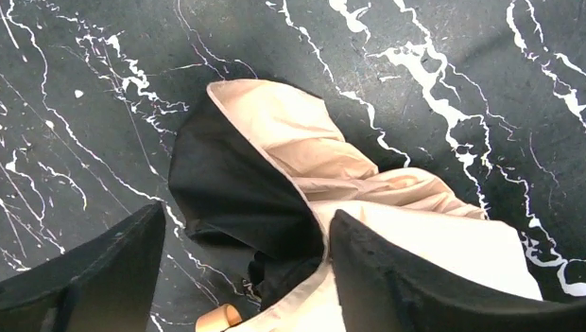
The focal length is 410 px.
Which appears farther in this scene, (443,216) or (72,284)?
(443,216)

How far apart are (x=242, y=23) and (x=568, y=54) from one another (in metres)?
0.181

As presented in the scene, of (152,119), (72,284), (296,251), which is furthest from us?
(152,119)

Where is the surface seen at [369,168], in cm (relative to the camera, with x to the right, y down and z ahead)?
(4.3, 0.2, 24.3)

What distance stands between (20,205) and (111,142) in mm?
77

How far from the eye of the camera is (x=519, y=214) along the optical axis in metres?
0.278

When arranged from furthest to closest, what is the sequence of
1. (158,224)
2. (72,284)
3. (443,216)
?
(443,216), (158,224), (72,284)

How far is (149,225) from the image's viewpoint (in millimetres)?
112

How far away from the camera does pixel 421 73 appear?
235 millimetres

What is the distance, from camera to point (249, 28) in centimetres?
21.6

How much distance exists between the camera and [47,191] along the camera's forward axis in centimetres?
24.1

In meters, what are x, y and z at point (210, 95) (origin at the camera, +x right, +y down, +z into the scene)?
(-0.043, -0.037, 0.208)

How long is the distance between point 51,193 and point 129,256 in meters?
0.186

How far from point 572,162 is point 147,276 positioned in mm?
264

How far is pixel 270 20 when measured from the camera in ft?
0.708

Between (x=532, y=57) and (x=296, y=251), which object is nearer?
(x=296, y=251)

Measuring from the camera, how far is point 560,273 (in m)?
0.300

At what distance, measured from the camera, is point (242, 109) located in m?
0.213

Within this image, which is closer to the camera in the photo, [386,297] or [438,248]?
[386,297]

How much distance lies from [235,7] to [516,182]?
20.1 cm

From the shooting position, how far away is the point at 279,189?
0.599 ft

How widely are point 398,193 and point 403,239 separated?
5.6 centimetres

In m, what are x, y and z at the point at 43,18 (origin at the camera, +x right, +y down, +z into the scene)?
(-0.133, -0.079, 0.203)
